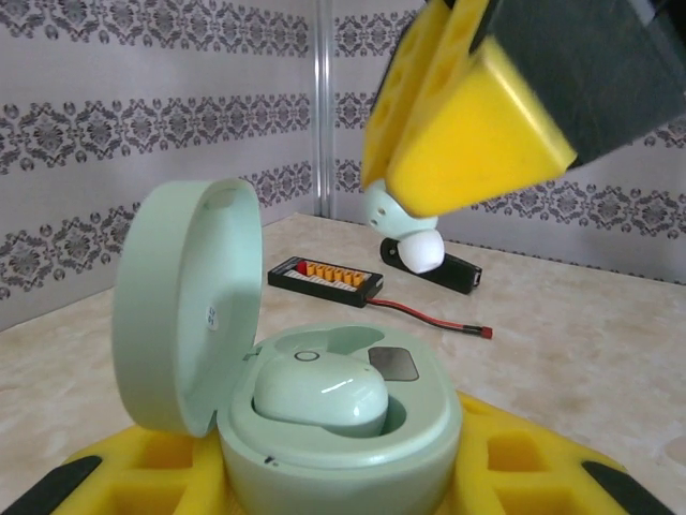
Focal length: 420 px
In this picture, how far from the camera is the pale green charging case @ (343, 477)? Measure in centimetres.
Approx. 5.1cm
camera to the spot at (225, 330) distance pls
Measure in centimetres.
Approx. 8.9cm
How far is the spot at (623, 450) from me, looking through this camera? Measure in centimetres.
Approx. 31.1cm
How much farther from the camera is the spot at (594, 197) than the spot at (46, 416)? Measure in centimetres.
Approx. 31.8cm
